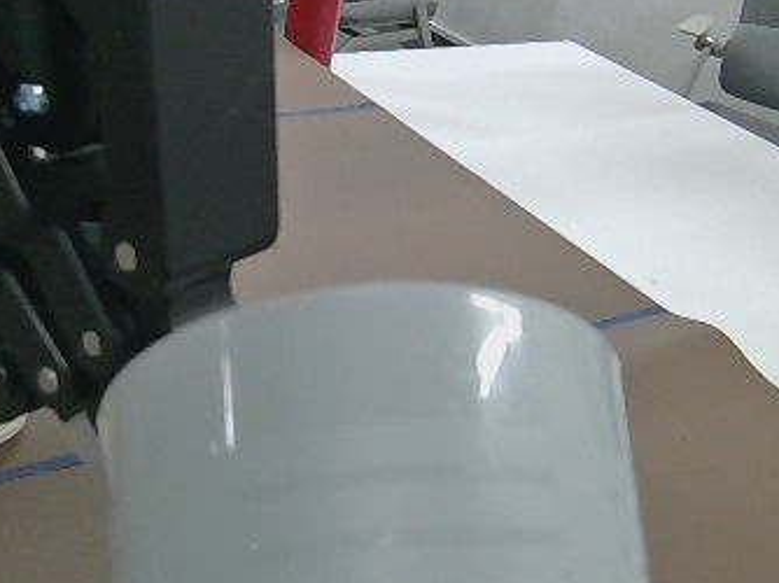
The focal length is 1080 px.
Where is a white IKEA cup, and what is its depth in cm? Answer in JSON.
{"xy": [379, 556], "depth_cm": 10.8}
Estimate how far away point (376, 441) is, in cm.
11.1
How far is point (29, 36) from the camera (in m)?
0.184
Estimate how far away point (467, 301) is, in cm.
11.8
